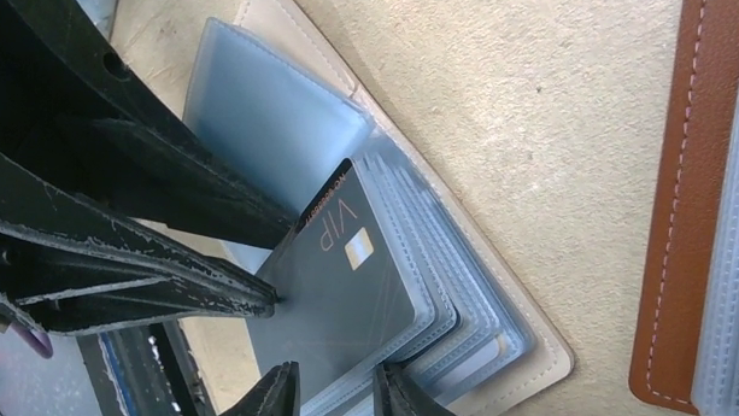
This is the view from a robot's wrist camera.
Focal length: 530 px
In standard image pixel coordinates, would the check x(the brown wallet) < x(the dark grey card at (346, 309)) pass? No.
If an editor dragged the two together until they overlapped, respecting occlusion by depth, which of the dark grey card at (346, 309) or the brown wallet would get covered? The dark grey card.
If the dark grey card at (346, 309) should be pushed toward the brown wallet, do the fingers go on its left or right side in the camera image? Left.
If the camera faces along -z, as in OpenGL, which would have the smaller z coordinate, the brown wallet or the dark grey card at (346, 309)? The dark grey card.
